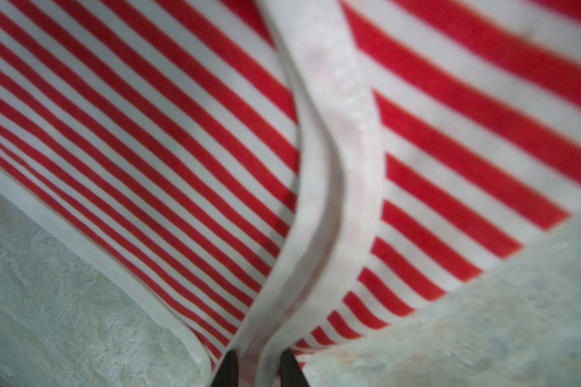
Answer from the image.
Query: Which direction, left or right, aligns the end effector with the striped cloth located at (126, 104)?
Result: Should be left.
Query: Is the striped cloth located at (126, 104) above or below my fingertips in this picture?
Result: In the picture, the striped cloth located at (126, 104) is above the fingertips.
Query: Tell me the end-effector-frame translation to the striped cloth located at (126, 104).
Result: It's 4.3 cm to the left, 8.4 cm up and 2.9 cm forward in the gripper's frame.
